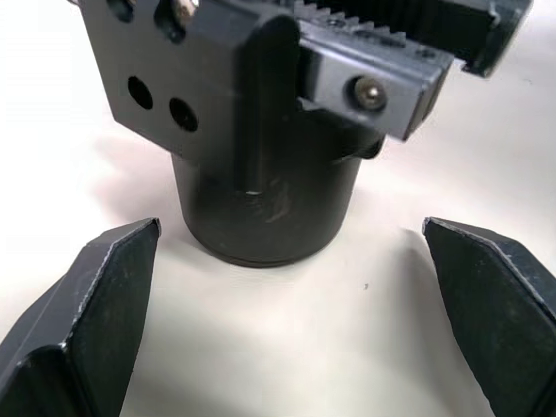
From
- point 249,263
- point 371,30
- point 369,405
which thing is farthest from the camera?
point 249,263

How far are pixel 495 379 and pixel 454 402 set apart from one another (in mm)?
13

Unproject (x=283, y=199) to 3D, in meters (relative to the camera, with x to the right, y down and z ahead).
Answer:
(0.001, -0.002, 0.083)

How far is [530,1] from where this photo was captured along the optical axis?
0.066m

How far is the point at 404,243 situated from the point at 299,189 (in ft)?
0.144

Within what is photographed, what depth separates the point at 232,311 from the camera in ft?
0.307

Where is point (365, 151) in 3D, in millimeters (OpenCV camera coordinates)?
(19, -12, 85)

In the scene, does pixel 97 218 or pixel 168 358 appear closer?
pixel 168 358

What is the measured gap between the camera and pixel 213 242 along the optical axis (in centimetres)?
10.0

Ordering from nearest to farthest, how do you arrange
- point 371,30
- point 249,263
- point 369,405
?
1. point 371,30
2. point 369,405
3. point 249,263

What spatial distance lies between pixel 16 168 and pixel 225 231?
0.075m

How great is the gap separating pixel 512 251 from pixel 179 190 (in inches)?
2.88

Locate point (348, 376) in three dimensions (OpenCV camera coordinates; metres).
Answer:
(0.015, 0.036, 0.086)

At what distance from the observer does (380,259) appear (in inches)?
4.18

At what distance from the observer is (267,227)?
0.296ft

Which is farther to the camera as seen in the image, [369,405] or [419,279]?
[419,279]

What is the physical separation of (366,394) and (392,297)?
25 millimetres

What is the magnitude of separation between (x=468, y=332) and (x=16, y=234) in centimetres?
11.4

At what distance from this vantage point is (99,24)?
0.061 metres

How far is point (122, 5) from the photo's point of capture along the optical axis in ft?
0.194

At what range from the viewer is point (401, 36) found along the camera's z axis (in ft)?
0.200

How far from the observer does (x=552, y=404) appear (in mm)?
62

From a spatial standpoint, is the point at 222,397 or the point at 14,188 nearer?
the point at 222,397
